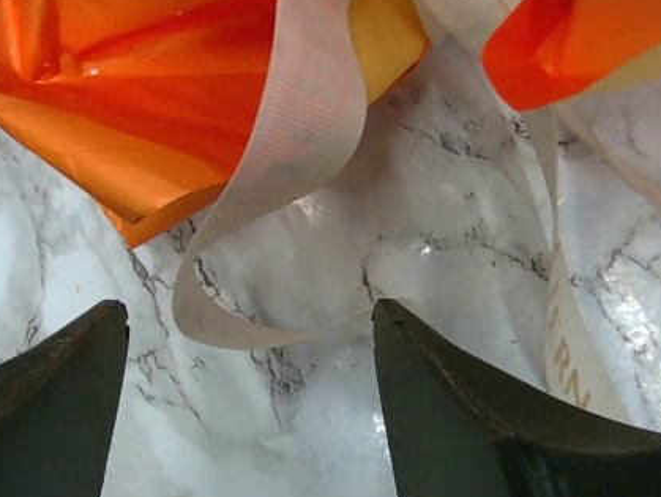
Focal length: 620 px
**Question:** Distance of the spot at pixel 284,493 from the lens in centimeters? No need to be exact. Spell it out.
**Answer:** nineteen centimetres

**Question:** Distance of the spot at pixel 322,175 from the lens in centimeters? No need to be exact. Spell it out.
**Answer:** twelve centimetres

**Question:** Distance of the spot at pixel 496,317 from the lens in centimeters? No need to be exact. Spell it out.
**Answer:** seventeen centimetres

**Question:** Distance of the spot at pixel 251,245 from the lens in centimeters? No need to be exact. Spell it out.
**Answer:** nineteen centimetres

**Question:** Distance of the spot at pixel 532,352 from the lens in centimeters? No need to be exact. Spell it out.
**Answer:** seventeen centimetres

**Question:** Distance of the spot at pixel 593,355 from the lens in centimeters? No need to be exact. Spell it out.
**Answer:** seventeen centimetres

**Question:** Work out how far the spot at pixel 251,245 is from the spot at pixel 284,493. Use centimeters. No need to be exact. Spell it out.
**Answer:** eight centimetres

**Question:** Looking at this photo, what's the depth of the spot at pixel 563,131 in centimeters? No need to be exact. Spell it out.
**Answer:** sixteen centimetres

